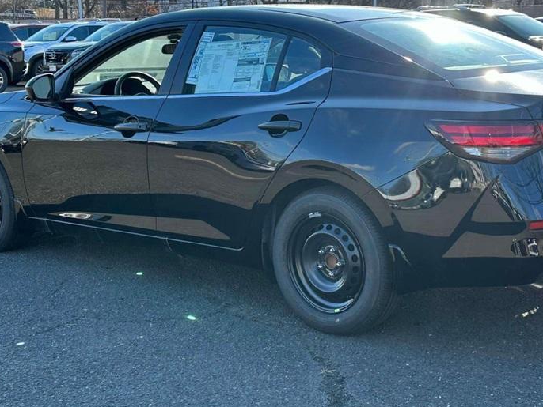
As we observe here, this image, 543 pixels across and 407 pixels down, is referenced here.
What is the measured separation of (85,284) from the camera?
477 cm

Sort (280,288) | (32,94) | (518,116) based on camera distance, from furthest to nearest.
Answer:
(32,94), (280,288), (518,116)

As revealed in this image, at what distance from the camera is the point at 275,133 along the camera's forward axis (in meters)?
3.85

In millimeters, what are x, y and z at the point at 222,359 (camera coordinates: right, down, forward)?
(-223, 705, 3651)

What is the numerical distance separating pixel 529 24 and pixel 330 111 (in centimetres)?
883

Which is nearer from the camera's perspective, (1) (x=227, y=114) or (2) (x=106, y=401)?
(2) (x=106, y=401)

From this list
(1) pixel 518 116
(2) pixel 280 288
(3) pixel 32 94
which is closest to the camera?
(1) pixel 518 116

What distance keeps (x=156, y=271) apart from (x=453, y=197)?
226cm

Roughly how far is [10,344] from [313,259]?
4.97 feet

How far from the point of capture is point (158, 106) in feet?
14.4

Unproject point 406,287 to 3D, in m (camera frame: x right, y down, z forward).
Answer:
(0.61, 0.38, 3.60)

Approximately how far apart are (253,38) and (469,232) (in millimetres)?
1602

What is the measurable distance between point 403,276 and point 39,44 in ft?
69.7

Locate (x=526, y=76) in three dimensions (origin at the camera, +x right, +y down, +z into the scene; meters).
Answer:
(1.20, -0.60, 3.67)

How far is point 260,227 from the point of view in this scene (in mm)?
4024

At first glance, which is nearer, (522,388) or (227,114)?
(522,388)

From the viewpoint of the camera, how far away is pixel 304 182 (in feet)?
12.5

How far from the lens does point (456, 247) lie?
338 cm

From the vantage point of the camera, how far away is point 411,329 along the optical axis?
3896 millimetres

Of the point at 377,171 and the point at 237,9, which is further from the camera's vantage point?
the point at 237,9

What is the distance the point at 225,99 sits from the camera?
13.5 feet

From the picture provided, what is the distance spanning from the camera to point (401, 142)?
3440mm

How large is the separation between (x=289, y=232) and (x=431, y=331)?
0.84 meters
